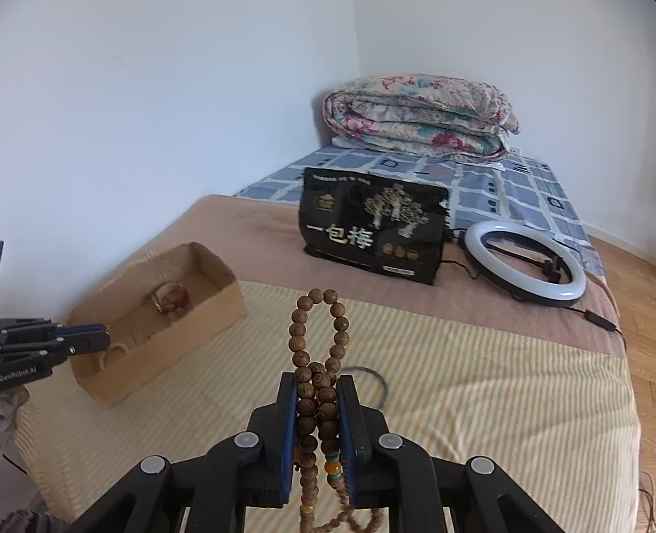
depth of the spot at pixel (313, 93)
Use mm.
1103

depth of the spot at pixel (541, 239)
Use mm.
522

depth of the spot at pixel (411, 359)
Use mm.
335

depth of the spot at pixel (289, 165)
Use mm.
1083

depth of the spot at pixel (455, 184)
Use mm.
837

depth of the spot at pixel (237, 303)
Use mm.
394

